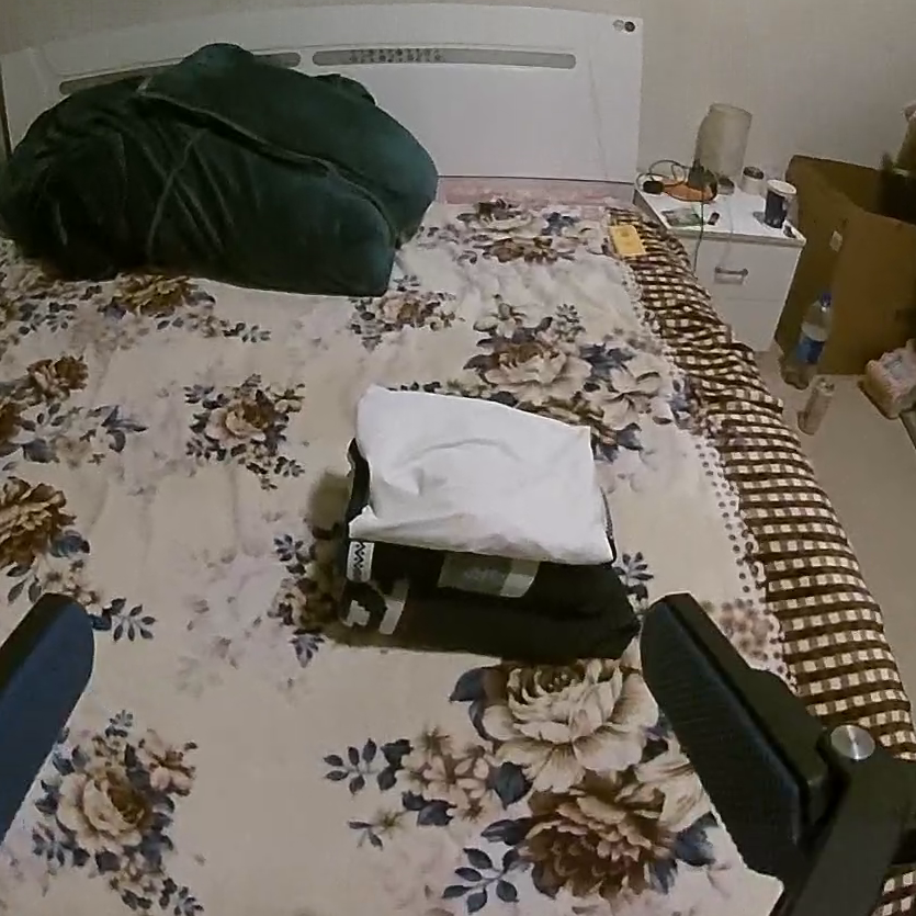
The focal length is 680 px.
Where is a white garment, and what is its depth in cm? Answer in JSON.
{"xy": [470, 476], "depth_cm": 62.0}
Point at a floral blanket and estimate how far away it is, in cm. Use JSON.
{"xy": [287, 843], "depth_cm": 50.1}
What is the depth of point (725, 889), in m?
0.42
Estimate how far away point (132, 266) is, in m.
1.20
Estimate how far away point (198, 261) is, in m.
1.16
